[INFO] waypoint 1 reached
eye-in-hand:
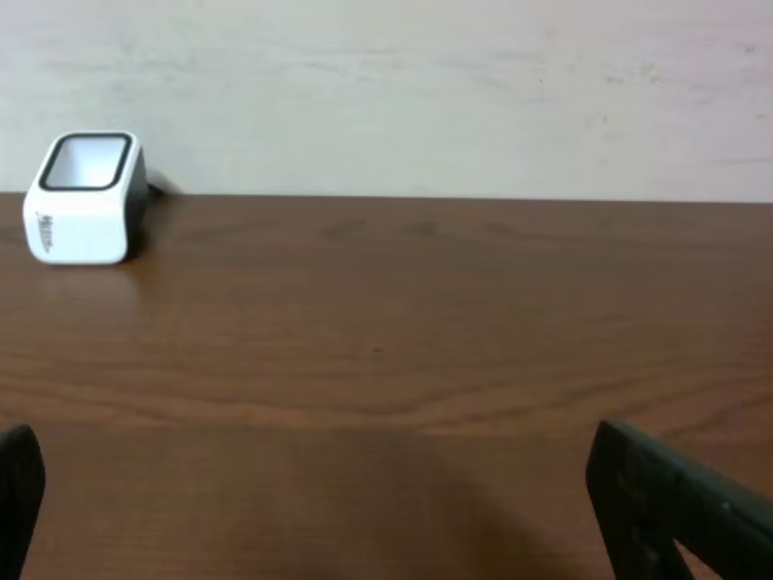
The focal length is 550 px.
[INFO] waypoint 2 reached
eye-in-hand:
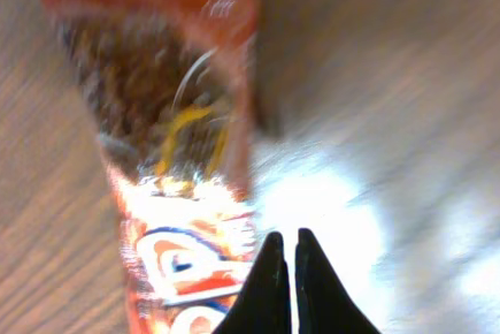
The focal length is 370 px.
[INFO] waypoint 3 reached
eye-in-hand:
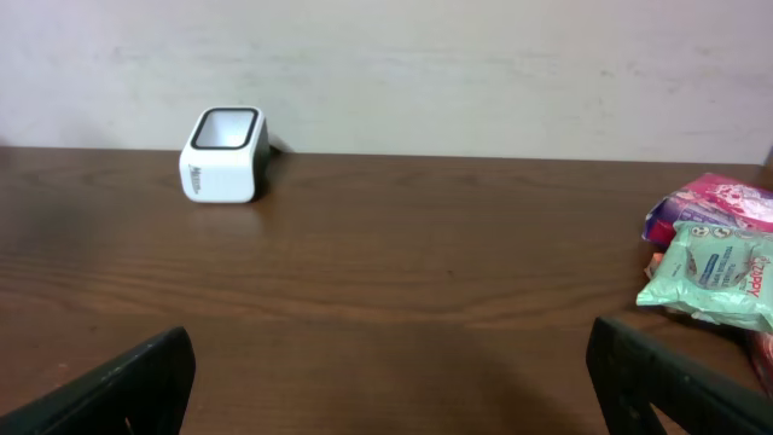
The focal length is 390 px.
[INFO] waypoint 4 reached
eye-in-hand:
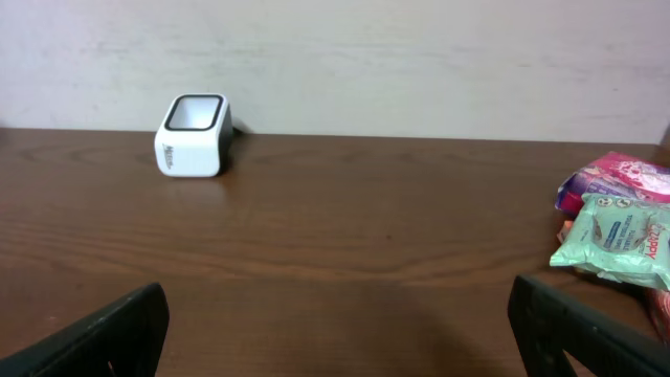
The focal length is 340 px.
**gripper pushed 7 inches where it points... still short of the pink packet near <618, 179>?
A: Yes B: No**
A: Yes

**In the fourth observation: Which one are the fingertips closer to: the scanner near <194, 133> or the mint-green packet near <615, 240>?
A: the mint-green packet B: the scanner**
A: the mint-green packet

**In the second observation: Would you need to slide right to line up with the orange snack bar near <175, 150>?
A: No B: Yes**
A: No

